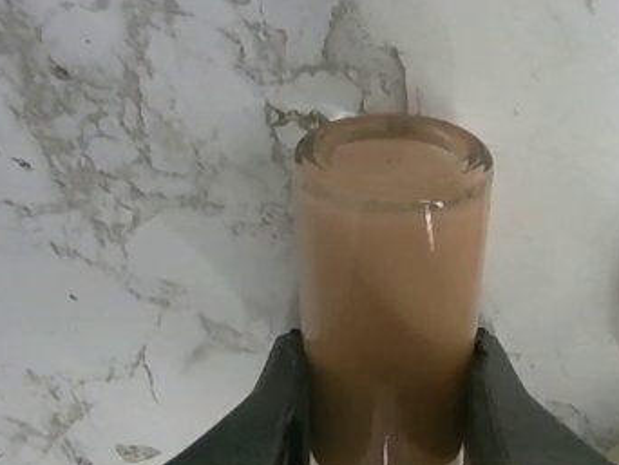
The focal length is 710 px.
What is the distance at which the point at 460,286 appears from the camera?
11.4 centimetres

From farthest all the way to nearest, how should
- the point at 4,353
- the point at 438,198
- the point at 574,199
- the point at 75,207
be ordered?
the point at 4,353 > the point at 75,207 > the point at 574,199 > the point at 438,198

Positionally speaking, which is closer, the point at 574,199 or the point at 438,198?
the point at 438,198

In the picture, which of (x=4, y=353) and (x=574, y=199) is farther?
(x=4, y=353)

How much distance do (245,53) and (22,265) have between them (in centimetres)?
7.0

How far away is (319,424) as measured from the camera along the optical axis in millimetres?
132

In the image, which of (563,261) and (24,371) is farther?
(24,371)

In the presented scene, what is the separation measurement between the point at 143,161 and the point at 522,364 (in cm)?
8.9

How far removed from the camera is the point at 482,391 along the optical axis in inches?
4.42

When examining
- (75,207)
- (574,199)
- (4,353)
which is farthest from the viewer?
(4,353)

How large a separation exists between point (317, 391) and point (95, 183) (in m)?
0.060

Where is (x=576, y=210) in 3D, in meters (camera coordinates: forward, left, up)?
(0.129, -0.051, 0.004)

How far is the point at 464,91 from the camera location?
12.2cm

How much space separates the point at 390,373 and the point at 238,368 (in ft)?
0.181

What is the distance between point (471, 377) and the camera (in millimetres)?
127

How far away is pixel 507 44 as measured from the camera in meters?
0.117

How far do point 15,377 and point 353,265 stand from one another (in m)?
0.106

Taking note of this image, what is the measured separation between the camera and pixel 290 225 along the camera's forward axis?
14.2cm

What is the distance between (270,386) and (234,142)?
47mm

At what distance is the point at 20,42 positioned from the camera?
13.3cm

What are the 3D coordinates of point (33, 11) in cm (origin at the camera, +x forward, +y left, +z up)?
(12.9, 4.6, 3.8)

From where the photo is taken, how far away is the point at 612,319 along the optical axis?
0.140 m

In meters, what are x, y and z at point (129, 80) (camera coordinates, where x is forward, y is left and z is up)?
(0.132, 0.031, 0.027)
